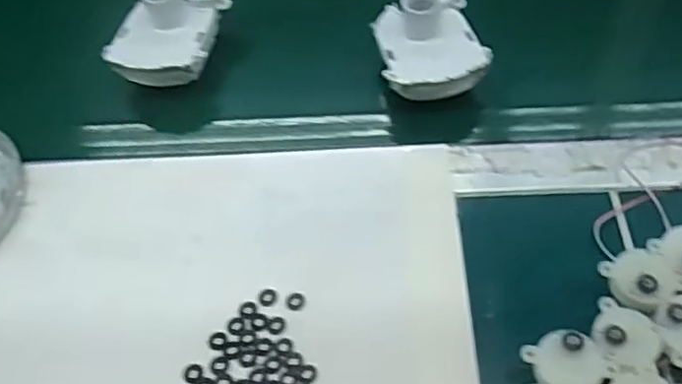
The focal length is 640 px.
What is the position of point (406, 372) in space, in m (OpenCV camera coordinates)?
(0.035, 0.095, 0.333)

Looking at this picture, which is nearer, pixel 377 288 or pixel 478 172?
pixel 377 288

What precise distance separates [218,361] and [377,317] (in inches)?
3.50

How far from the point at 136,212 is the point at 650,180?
32.2cm

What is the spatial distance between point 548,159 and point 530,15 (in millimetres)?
657

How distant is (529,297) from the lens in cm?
34.8

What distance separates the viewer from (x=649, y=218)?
377mm

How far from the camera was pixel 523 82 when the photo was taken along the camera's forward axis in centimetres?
103.2

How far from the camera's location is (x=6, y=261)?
0.398 meters

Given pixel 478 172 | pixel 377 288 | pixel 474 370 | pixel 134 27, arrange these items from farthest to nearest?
pixel 134 27
pixel 478 172
pixel 377 288
pixel 474 370

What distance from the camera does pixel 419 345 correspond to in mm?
341

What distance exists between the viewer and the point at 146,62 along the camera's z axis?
453mm

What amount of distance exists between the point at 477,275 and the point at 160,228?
0.643ft

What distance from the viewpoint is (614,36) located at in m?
0.920

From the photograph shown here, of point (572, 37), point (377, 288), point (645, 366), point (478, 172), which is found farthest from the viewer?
point (572, 37)

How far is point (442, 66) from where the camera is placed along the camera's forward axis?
0.424m

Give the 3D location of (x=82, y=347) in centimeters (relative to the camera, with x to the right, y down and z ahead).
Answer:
(-14.3, 8.6, 36.2)

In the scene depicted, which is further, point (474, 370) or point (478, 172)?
point (478, 172)

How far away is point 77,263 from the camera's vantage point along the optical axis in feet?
1.290

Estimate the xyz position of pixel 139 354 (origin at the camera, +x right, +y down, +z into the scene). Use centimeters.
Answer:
(-11.0, 8.9, 35.6)

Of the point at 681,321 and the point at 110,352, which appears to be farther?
the point at 110,352

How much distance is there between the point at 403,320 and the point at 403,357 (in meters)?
0.022

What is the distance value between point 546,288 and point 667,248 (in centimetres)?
6.8
